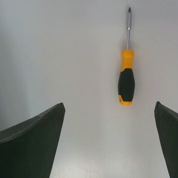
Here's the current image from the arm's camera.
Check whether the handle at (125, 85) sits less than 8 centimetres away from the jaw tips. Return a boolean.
false
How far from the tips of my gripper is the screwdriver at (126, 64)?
16.9 centimetres
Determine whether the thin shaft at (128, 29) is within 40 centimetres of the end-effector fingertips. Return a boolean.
true
